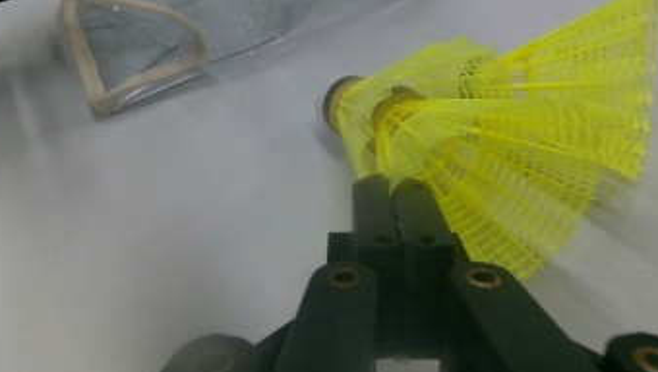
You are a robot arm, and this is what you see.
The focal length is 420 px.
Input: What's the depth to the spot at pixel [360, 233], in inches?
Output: 3.3 inches
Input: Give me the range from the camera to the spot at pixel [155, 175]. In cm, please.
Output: 19.7 centimeters
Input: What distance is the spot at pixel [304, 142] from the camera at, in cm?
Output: 19.2 centimeters
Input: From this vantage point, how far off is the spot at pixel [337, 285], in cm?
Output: 7.1 centimeters
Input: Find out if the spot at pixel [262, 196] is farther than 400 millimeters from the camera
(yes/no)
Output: No
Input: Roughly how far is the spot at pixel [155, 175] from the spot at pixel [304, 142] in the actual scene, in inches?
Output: 2.8 inches
